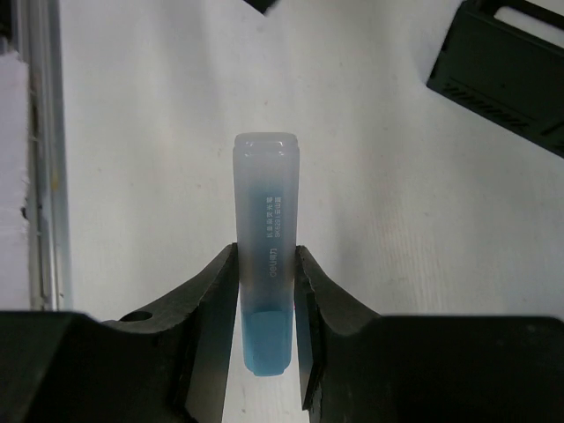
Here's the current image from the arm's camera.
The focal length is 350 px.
1. From the camera, how far is pixel x=388, y=39?
The distance between the camera and pixel x=388, y=39 comes out to 27.1 centimeters.
2. Give me the range from the camera to pixel x=250, y=20.
The z-distance from the camera to pixel x=250, y=20 is 29.8 centimeters.
3. How far is pixel x=250, y=20 located from pixel x=501, y=288?
The vector from pixel x=250, y=20 to pixel x=501, y=288 has a length of 29.2 centimeters.
